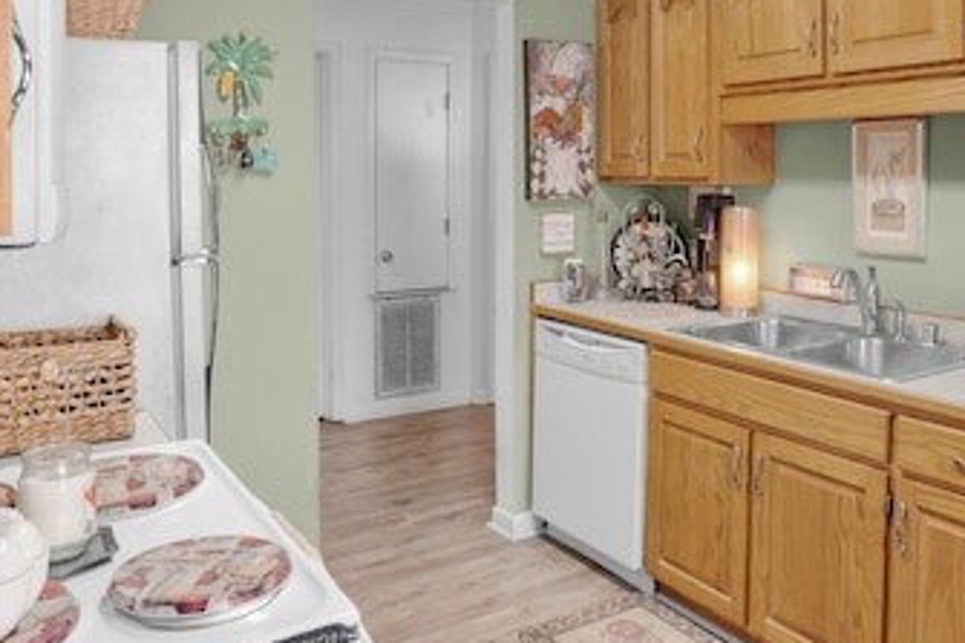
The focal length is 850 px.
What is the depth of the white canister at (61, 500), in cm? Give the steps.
Edges: (55, 443), (55, 559)
True size ≈ 15.7 cm
Size in pixels = 559 − 443 = 116 px
Distance = focal length × true size / size in pixels = 850 × 15.7 / 116 = 115.0 cm
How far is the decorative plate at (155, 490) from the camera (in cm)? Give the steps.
Edges: (95, 491), (204, 472)
True size ≈ 18.2 cm
Size in pixels = √((204 − 95)² + (491 − 472)²) = 111 px
Distance = focal length × true size / size in pixels = 850 × 18.2 / 111 = 139.4 cm
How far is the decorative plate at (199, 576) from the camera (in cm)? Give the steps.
Edges: (106, 596), (292, 568)
True size ≈ 23.5 cm
Size in pixels = √((292 − 106)² + (596 − 568)²) = 188 px
Distance = focal length × true size / size in pixels = 850 × 23.5 / 188 = 106.2 cm
